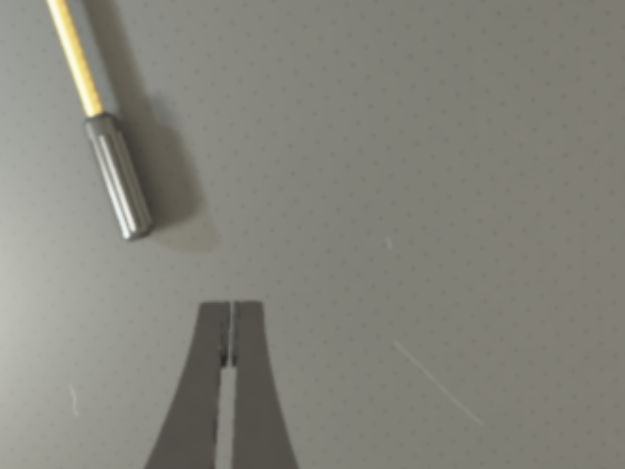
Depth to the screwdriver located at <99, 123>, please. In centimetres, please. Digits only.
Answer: 23.0
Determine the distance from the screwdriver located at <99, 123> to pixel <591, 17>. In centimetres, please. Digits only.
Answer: 20.9
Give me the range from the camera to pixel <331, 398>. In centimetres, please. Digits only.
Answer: 26.7
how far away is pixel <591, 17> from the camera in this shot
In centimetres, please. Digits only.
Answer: 24.0
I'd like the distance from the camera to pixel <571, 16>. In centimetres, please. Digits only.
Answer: 23.9
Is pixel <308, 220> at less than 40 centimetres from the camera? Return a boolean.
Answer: true
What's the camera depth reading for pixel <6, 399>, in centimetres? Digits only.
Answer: 26.8
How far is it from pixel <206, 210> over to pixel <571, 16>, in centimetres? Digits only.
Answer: 17.4
